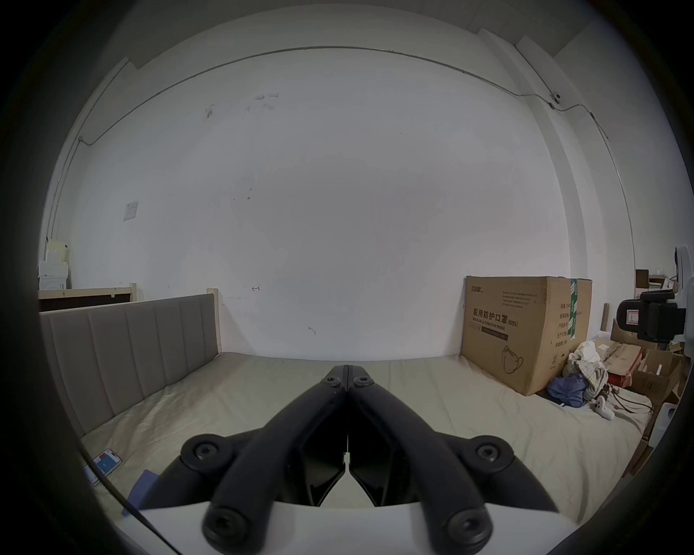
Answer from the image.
Query: What distance separates the surface at (433, 166) from the camera?
Result: approximately 1137 millimeters
Query: Is the surface at (507, 381) more in the foreground than the surface at (414, 330)?
Result: yes
Query: What's the camera depth reading for the surface at (396, 305)?
Result: approximately 1135 millimeters
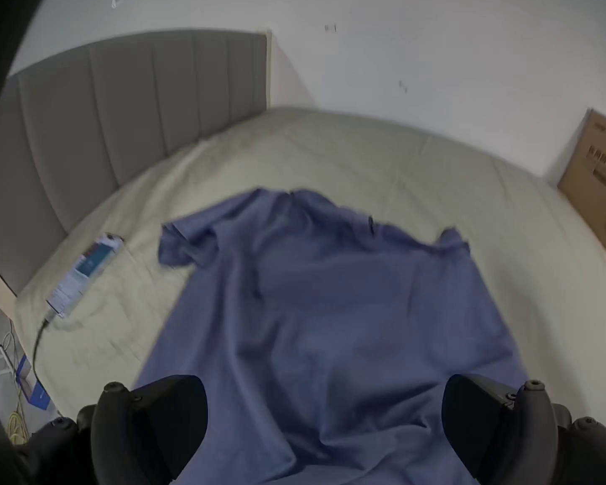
Query: What distance separates the surface at (452, 226) from the camera?
Result: approximately 342 millimeters
Query: Is the surface at (187, 204) more in the foreground than the surface at (384, 235)?
Result: no
Query: What's the camera depth reading for the surface at (433, 392)?
Result: approximately 157 millimeters
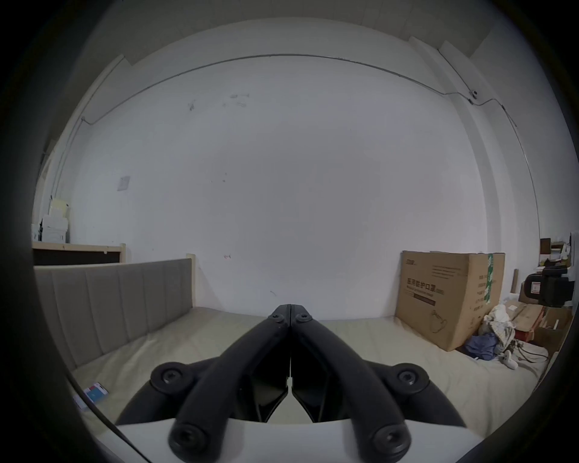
Query: What distance separates the surface at (410, 130) from the camera?
Result: approximately 1162 millimeters
Query: Is the surface at (374, 357) more in the foreground than the surface at (313, 92)?
Result: yes
Query: What's the camera depth reading for the surface at (157, 253)?
Result: approximately 1142 millimeters
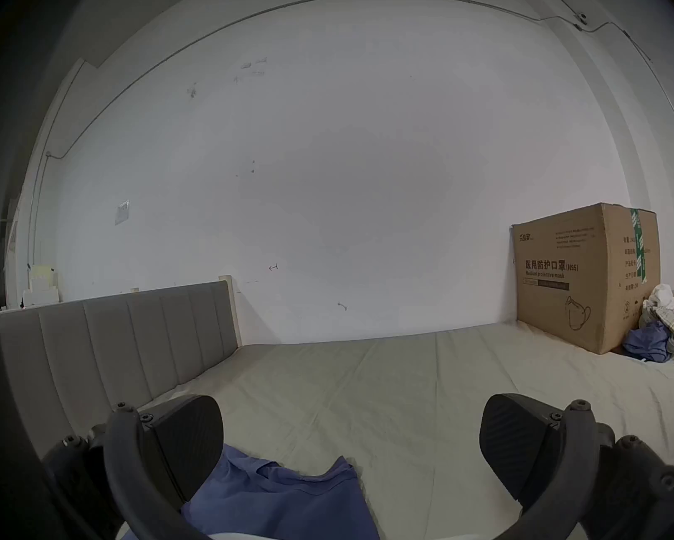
Query: What distance separates the surface at (415, 98) from the camera?
Result: approximately 1061 millimeters
Query: Is the surface at (188, 402) more in the foreground than the surface at (273, 432)?
Result: yes
Query: What's the camera depth reading for the surface at (205, 423)?
Result: approximately 68 millimeters
